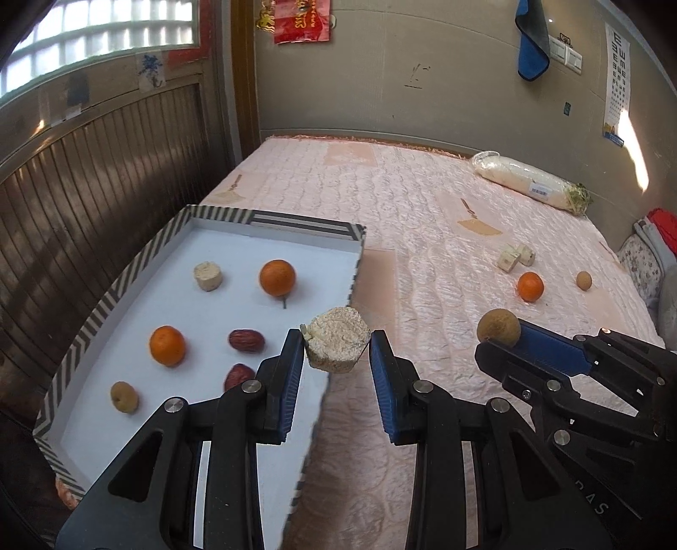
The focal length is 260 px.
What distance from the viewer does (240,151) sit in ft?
2.199

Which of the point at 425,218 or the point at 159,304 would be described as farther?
the point at 425,218

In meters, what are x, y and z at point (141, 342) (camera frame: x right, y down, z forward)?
(-0.177, 0.060, 0.186)

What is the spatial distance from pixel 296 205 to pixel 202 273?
17.1 centimetres

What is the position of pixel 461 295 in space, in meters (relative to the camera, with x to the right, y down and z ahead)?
(0.129, 0.020, 0.242)

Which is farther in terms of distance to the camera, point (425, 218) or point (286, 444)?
point (425, 218)

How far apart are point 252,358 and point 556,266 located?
16.30 inches

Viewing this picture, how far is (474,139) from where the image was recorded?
0.652 m

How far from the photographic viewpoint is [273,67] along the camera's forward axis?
57.0 centimetres

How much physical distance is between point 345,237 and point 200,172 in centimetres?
48.6

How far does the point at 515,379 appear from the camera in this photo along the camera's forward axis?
0.089m

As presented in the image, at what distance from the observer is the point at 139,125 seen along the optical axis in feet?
1.002

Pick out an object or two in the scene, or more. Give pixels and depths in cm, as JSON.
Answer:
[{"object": "bed", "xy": [423, 220], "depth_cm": 33.8}, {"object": "pale chunk", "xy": [336, 345], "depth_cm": 11.3}, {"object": "striped tray", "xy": [271, 220], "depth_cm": 27.3}]

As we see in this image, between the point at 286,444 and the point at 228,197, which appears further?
the point at 228,197

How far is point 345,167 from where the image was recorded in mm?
449

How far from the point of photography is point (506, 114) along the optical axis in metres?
0.564

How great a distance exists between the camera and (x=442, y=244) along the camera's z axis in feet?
0.989

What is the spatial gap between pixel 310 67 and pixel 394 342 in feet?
2.482
